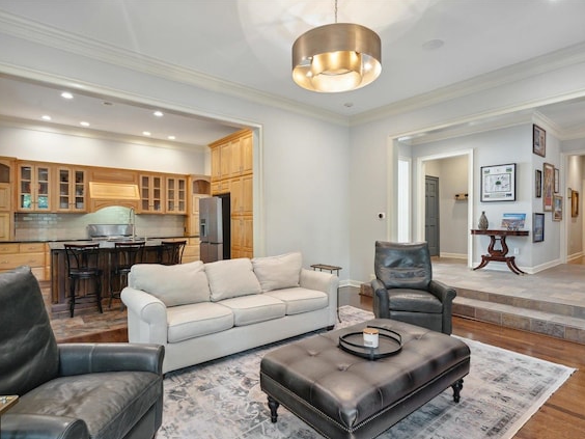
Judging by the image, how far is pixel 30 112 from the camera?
5895mm

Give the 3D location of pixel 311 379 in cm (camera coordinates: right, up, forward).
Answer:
(10, -86, 177)

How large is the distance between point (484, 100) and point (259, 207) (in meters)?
3.32

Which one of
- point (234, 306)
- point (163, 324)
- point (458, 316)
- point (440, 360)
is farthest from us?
point (458, 316)

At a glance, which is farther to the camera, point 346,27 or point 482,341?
point 482,341

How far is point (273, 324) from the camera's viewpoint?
331 cm

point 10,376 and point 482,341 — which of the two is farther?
point 482,341

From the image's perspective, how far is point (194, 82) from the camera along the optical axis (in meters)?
4.15

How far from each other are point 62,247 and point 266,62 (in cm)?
377

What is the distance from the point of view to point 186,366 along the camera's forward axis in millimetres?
2806

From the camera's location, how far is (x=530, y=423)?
6.68ft

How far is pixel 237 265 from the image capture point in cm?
370

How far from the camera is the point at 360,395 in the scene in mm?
1625

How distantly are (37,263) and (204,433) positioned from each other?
6.09 meters

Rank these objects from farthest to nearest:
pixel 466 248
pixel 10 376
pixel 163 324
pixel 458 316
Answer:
pixel 466 248 → pixel 458 316 → pixel 163 324 → pixel 10 376

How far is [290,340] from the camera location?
357 cm

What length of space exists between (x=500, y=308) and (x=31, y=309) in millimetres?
4608

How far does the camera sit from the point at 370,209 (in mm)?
5647

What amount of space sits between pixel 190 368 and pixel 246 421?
973mm

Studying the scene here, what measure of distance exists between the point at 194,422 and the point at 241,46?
340 cm

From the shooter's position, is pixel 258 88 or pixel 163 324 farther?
pixel 258 88

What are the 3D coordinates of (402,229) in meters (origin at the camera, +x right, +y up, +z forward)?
(2.52, -0.24, 7.48)

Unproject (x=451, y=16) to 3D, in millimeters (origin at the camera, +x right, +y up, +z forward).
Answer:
(1435, 1831, 2952)
